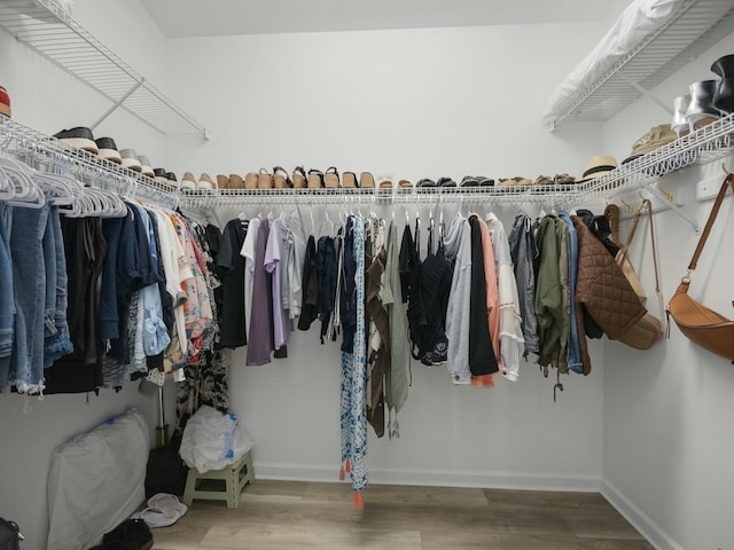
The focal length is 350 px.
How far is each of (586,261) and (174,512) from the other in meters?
2.55

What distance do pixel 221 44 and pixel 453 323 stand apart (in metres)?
2.45

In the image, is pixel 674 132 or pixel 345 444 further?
pixel 345 444

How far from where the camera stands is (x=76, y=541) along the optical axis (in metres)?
1.62

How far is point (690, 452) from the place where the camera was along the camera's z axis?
157 cm

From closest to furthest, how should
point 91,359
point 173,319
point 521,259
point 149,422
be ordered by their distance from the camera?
point 91,359
point 173,319
point 521,259
point 149,422

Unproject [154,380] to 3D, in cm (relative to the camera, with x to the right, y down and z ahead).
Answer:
(-88, 44, 146)

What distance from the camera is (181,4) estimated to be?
222 centimetres

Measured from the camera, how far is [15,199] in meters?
0.96

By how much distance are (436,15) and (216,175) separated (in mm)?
1799

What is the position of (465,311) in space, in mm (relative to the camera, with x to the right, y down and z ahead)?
(475, 175, 1703)

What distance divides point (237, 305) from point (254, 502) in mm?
1211

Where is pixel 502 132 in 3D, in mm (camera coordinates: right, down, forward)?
(903, -949, 2336)

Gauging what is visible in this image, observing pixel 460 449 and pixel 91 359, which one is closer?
pixel 91 359

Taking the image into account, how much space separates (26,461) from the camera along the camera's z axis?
1499 mm

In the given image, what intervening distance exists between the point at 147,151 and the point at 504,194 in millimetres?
2269

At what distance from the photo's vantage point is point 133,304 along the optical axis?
133cm

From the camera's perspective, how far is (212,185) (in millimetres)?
2166

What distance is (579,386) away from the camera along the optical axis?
228 centimetres

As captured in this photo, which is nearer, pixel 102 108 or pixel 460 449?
pixel 102 108

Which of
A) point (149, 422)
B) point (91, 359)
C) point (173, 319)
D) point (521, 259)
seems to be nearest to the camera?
point (91, 359)

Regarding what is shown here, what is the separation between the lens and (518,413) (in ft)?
7.55

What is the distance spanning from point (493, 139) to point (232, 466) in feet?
8.66
